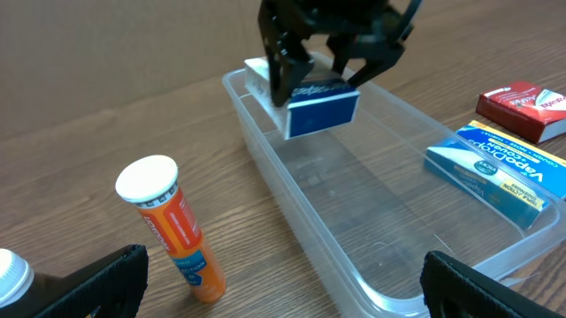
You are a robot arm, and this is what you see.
Looking at a transparency of this image from its reverse side, is the red box located at (525, 107) to the right or left?
Left
Which image direction, right or left, takes a centred tool away from the red box located at (525, 107)?
Left
If a crop mistakenly cut the part of the container located at (374, 211) out of the photo, which half was kept, left or right?
Left
